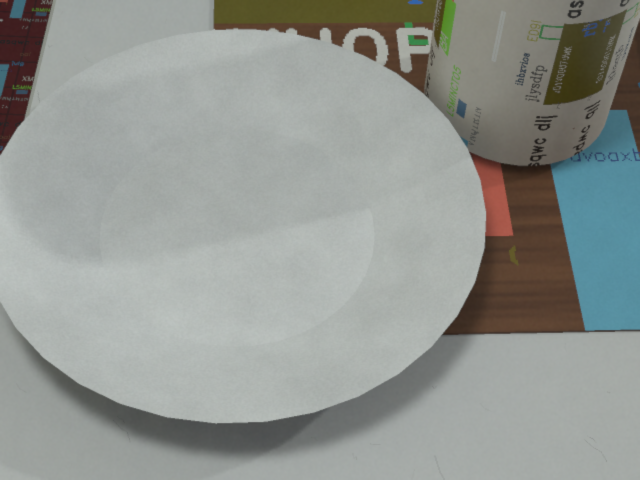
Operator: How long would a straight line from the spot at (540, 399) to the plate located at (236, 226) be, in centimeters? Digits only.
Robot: 12.4
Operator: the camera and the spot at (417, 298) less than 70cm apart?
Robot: Yep.
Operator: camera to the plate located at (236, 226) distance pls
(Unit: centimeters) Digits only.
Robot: 43.6
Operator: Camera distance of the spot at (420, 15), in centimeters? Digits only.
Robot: 51.3
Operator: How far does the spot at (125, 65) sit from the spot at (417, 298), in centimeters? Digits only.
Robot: 14.9
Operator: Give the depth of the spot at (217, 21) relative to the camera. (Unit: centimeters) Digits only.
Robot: 50.7
